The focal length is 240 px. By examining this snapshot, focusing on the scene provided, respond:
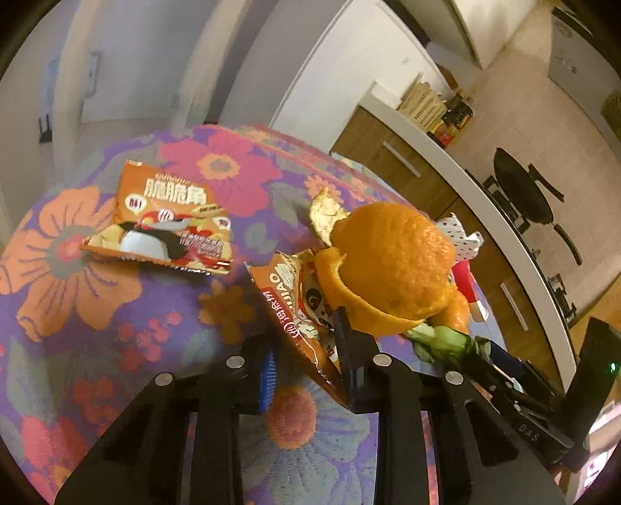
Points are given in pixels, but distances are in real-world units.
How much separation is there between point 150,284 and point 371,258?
0.417 ft

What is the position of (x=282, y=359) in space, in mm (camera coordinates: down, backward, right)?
(59, -129, -16)

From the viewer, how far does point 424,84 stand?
1.914ft

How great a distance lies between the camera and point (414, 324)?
130 mm

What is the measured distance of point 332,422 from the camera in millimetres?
116

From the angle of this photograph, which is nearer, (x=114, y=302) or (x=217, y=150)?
(x=114, y=302)

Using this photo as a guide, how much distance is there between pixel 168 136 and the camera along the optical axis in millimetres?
203

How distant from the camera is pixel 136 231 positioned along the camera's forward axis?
0.323ft

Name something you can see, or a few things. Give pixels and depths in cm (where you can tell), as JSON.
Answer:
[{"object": "big orange peel", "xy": [391, 272], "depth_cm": 12.0}, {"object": "orange snack wrapper", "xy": [301, 306]}]

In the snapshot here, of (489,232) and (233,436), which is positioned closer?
(233,436)

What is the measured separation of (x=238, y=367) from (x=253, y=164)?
0.216 meters

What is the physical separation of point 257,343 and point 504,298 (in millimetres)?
609

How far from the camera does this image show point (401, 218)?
123mm

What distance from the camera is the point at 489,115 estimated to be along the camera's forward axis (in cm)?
72.8

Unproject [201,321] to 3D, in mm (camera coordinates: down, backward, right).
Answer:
(36, -120, -61)

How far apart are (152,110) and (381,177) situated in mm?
1820

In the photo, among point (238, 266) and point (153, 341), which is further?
point (238, 266)

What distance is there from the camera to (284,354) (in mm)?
132
